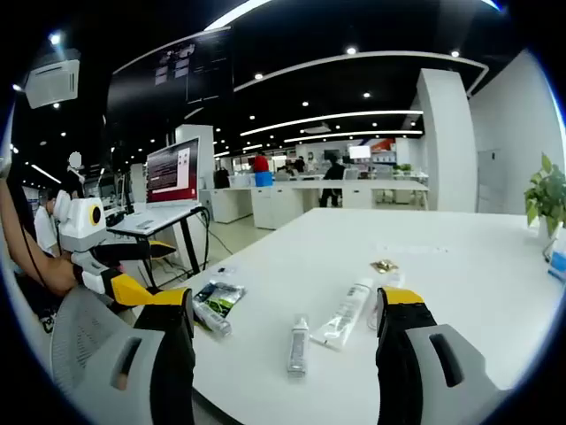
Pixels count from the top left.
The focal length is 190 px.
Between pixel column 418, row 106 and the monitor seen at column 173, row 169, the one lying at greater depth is pixel column 418, row 106.
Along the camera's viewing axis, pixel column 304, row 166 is 504 cm out.
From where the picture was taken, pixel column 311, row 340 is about 25 cm away.
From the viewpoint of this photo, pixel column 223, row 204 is 374 cm away.
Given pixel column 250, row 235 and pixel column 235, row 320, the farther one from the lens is pixel column 250, row 235.
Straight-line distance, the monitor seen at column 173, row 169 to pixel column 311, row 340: 69 cm.
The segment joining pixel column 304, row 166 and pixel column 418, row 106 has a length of 355 cm.
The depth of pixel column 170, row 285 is 153 cm.
